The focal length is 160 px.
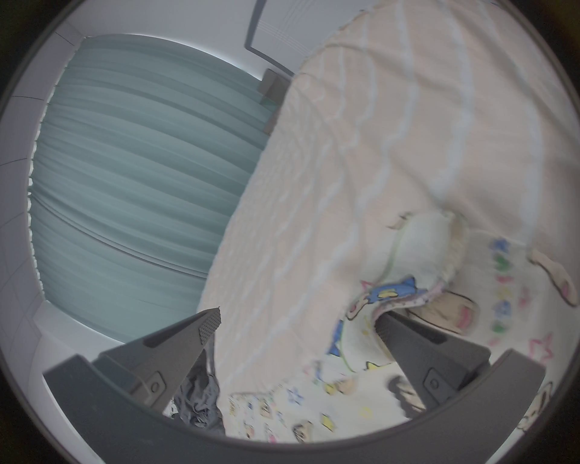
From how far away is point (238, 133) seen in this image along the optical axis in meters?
1.068

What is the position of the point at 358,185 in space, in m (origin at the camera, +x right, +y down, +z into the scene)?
(0.085, -0.058, 0.181)

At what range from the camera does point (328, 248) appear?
0.196 meters

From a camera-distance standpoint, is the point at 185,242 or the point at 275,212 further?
the point at 185,242

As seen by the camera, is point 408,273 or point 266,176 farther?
point 266,176

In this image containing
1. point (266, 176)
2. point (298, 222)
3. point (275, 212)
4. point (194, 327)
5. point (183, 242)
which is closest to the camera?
point (194, 327)

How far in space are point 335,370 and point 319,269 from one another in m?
0.118

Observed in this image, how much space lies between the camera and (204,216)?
119.1 cm

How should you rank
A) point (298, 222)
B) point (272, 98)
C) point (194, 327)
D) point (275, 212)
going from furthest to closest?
point (272, 98) > point (275, 212) > point (298, 222) > point (194, 327)

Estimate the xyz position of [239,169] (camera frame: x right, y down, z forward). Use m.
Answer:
(-0.403, -0.500, 1.165)

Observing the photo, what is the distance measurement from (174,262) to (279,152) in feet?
4.348

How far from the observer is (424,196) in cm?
11.0

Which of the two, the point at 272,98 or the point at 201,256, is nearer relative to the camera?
the point at 272,98

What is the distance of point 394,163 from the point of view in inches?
5.64

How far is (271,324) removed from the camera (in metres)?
0.243

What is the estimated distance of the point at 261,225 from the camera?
44.6cm

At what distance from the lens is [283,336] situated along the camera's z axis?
0.208m

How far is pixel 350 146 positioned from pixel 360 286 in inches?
7.58

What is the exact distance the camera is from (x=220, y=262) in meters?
0.841

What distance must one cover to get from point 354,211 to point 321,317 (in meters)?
0.129

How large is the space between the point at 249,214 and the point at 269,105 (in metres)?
1.057

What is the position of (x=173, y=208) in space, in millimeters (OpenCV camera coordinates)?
(-929, -185, 1067)

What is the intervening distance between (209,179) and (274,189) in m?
0.911
